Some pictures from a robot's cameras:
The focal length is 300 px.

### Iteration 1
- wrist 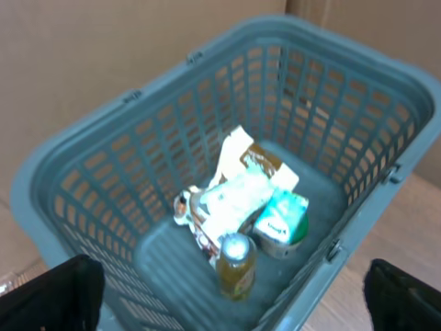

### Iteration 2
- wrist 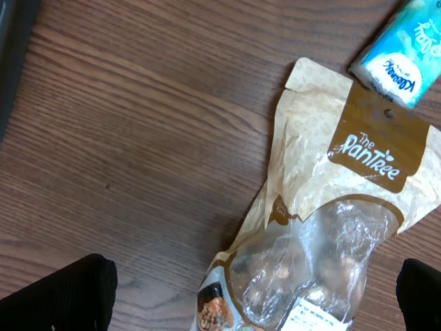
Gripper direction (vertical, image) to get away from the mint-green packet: down.
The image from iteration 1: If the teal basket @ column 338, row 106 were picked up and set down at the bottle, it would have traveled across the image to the left.
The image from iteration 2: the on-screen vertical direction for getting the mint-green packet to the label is down
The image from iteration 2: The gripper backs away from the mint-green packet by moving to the left.
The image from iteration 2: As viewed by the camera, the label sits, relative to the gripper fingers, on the right.
